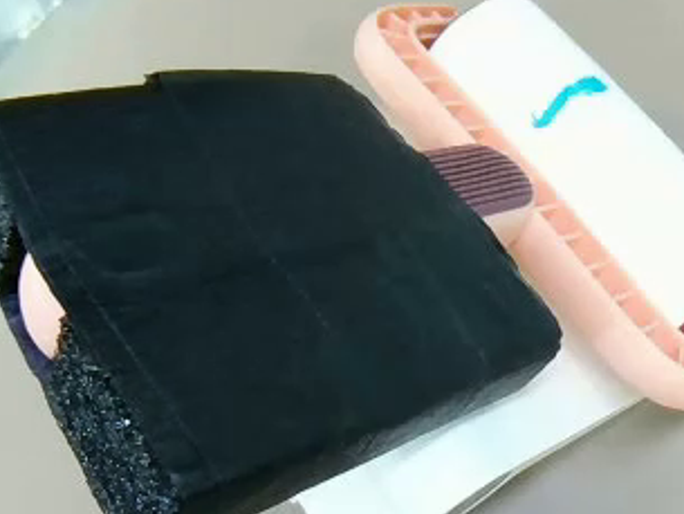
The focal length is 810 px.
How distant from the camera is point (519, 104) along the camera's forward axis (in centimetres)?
19.8

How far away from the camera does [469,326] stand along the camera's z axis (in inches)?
5.36

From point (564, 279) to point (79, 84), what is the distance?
0.229m

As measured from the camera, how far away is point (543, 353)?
14.5 centimetres

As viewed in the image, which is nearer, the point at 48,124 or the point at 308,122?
the point at 48,124

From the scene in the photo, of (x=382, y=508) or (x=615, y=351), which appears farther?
(x=382, y=508)

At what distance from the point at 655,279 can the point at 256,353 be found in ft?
0.345

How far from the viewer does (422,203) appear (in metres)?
0.153

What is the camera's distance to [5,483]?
0.284m

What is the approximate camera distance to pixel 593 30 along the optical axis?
0.859 feet

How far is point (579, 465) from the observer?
0.224 metres

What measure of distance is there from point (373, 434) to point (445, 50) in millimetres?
126

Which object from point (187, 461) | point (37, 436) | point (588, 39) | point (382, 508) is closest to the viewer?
point (187, 461)

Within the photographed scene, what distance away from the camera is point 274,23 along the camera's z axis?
30.2cm

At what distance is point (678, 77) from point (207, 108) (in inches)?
6.80

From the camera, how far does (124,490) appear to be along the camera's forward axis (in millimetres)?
100

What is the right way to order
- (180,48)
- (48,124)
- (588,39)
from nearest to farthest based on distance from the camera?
(48,124), (588,39), (180,48)

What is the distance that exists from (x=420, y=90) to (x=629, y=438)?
4.54 inches

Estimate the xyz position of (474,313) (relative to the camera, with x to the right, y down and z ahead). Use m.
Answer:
(0.023, 0.010, 0.139)

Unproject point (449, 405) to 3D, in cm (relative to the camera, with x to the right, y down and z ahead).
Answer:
(1.7, 2.4, 12.8)

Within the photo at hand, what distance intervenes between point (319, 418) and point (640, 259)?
101 millimetres

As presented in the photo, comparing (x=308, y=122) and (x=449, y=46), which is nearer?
(x=308, y=122)

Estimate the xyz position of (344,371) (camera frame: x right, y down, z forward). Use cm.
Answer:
(0.0, 1.6, 11.7)
